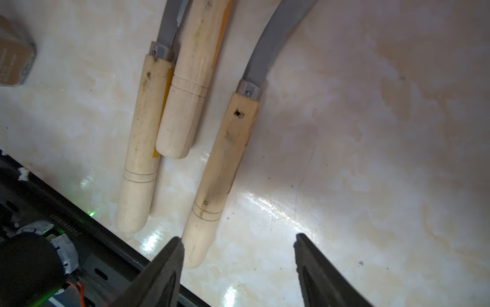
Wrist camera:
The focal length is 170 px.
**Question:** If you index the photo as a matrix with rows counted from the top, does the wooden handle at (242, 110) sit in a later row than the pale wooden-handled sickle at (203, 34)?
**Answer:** yes

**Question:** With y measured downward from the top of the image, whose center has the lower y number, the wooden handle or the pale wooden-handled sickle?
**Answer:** the pale wooden-handled sickle

